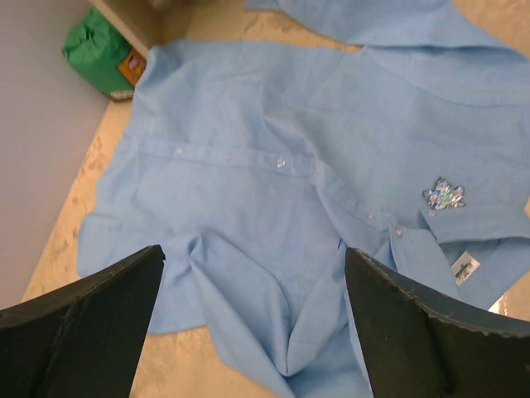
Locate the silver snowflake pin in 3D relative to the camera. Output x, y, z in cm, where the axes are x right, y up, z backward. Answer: (19.0, 0.5, -35.4)
